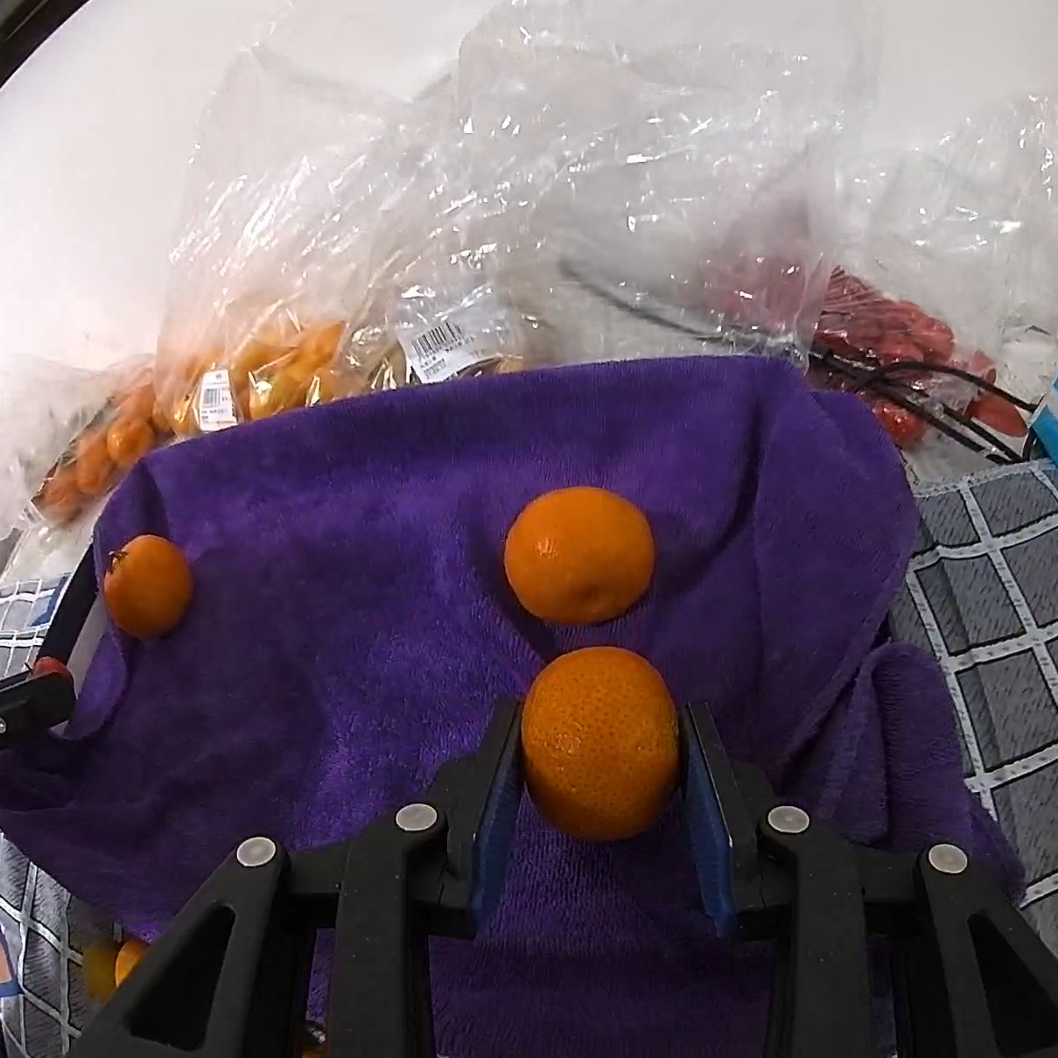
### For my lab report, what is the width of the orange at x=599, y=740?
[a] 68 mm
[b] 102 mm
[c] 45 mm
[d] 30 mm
[d]

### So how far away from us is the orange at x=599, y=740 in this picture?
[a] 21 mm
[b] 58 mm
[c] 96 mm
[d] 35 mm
[c]

